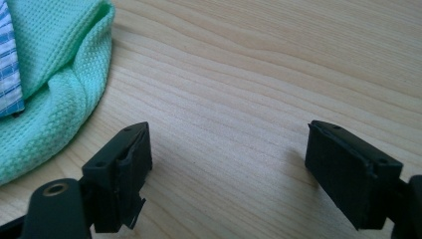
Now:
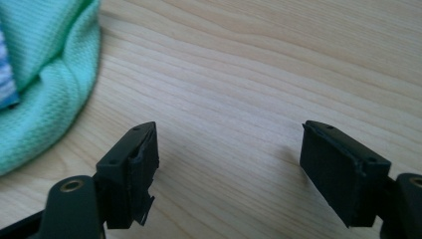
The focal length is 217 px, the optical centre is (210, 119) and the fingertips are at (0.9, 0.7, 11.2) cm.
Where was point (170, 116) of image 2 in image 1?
[180, 129]
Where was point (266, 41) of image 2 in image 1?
[279, 57]
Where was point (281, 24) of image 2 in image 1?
[294, 41]
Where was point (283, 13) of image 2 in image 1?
[296, 31]
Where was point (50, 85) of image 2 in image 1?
[57, 93]
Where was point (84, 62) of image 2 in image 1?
[93, 72]
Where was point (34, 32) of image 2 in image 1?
[46, 41]
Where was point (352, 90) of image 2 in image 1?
[372, 109]
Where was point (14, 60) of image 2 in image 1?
[23, 68]
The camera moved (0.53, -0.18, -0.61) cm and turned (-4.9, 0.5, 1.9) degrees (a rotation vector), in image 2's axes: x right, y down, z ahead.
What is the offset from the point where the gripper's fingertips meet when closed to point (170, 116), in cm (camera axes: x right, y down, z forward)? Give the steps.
In image 1: (180, 129)
Lens distortion: small
With the camera's turn undone = (180, 129) rotated by (4.9, -0.5, -1.9) degrees = (178, 111)
Disparity in x = 178 − 170 = 8 px, too small to triangulate
Depth ≈ 12.0 cm
Right of the camera = (x − centre x) × depth / focal length = (170 − 210) × 12.0 / 217 = -2.2 cm
Down from the camera = (y − centre y) × depth / focal length = (116 − 119) × 12.0 / 217 = -0.2 cm
Offset = (right, down, depth) − fingertips = (-2.2, -0.2, 12.0) − (0.9, 0.7, 11.2) = (-3.1, -0.9, 0.8) cm
Between the fingers? maybe
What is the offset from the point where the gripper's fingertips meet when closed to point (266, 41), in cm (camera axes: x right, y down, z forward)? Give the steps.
In image 1: (279, 57)
Lens distortion: small, but the shift is too small to rely on once the turn is undone
Depth ≈ 14.2 cm
Right of the camera = (x − centre x) × depth / focal length = (266 − 210) × 14.2 / 217 = 3.7 cm
Down from the camera = (y − centre y) × depth / focal length = (41 − 119) × 14.2 / 217 = -5.1 cm
Offset = (right, down, depth) − fingertips = (3.7, -5.1, 14.2) − (0.9, 0.7, 11.2) = (2.8, -5.8, 3.0) cm
Between the fingers? no
